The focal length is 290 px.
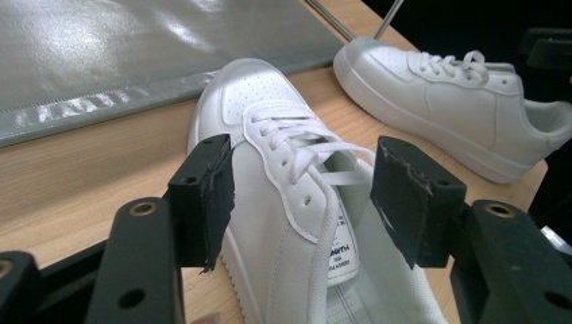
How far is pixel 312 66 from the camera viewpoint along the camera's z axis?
37.3 centimetres

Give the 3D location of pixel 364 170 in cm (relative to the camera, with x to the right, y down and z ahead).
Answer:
(4.4, 0.5, 16.3)

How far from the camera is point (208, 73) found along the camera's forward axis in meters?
0.30

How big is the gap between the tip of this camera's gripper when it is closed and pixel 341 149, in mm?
60

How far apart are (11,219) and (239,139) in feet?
0.47

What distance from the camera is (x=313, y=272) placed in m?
0.12

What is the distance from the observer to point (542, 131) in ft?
1.07

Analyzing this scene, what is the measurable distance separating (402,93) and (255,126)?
0.22 meters

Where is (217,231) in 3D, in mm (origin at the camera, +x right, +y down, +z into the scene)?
(-21, 21, 90)

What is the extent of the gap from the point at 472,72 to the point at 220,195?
33.4cm

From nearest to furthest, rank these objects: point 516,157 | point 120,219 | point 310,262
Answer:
point 120,219, point 310,262, point 516,157

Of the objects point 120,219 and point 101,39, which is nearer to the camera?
point 120,219

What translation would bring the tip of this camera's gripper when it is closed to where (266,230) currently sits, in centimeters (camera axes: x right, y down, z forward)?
(-2.0, 3.3, 4.0)

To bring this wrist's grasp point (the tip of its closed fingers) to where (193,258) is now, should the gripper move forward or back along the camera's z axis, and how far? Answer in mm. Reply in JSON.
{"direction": "back", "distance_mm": 29}

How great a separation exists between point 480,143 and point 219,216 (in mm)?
354

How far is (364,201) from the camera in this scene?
0.18m

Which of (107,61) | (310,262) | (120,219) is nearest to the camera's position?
(120,219)

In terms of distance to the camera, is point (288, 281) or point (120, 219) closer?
point (120, 219)

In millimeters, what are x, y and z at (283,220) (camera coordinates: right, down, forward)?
(-1, 28, 139)

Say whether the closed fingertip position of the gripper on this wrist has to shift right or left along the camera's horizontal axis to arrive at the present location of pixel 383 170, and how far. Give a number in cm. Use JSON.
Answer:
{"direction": "right", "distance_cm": 2.5}

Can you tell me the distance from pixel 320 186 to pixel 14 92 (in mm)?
239

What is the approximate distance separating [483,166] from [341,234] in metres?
0.28

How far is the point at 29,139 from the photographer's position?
200 mm

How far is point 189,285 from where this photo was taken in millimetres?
185

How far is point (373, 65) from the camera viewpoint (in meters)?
0.33

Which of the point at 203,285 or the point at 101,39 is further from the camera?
the point at 101,39

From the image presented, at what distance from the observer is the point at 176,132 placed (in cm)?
24.8
